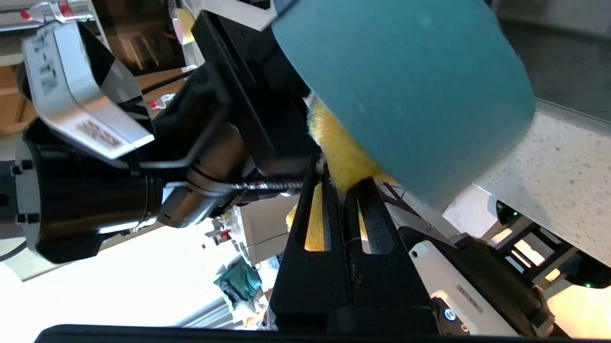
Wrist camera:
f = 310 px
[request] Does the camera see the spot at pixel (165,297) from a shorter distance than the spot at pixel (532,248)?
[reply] Nope.
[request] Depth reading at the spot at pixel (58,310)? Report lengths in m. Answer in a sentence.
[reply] It's roughly 3.14 m from the lens.
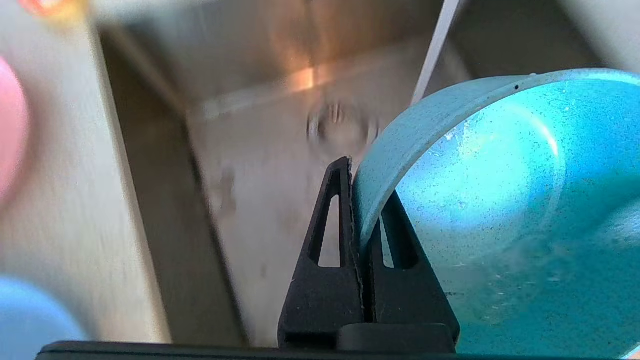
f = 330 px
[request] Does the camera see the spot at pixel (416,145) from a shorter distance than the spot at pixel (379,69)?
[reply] Yep.
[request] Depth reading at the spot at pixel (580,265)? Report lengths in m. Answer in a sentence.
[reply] It's roughly 0.13 m from the lens.
